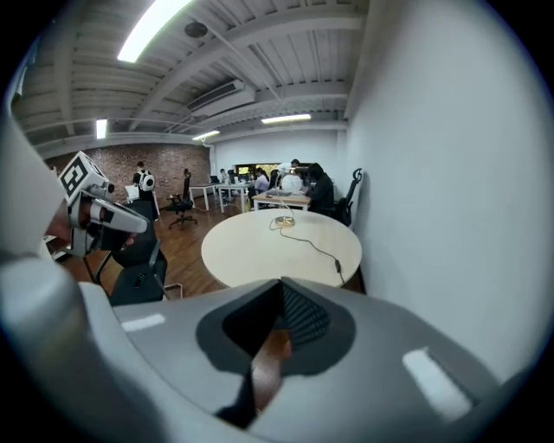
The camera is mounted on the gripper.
1. How much farther off is pixel 363,160 than pixel 192,293? Measure in cm. Answer in JSON.
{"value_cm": 53}
2. Is pixel 182,276 nearer the camera than pixel 258,260, or is it the reverse? Answer in JSON.
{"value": "pixel 258,260"}
3. Give a pixel on a lamp, and its distance along the optical axis in cm. Answer in JSON.
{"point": [292, 184], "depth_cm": 79}
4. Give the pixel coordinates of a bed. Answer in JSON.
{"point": null}
